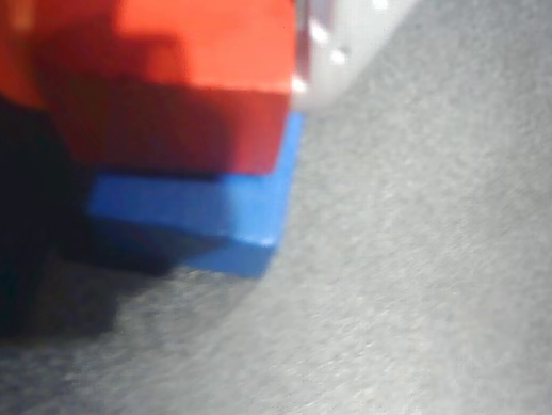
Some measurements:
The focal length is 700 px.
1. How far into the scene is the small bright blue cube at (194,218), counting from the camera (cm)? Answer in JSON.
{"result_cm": 9.5}
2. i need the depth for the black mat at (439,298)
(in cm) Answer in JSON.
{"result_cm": 11.4}
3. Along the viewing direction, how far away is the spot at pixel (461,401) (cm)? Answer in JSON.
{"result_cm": 10.8}
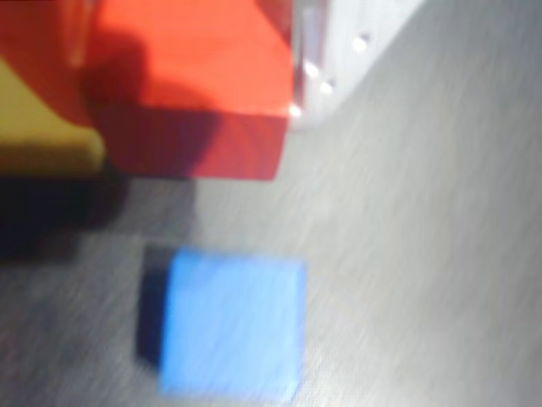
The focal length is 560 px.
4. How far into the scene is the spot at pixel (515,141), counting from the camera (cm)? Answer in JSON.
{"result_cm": 16.3}
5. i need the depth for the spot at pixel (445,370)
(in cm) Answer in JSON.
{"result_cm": 14.2}
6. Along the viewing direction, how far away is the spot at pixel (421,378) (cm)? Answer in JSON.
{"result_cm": 14.1}
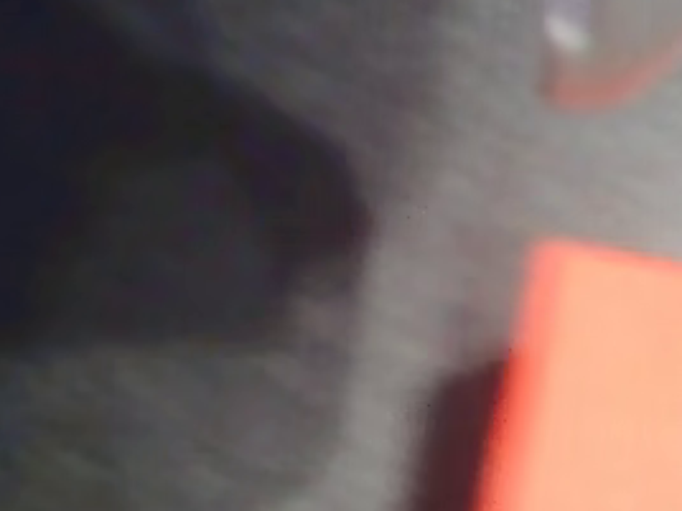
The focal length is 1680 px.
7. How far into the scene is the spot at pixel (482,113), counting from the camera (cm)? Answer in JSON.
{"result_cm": 13.5}
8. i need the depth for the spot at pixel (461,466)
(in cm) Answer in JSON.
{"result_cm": 12.9}
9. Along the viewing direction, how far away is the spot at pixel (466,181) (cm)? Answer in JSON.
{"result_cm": 13.4}
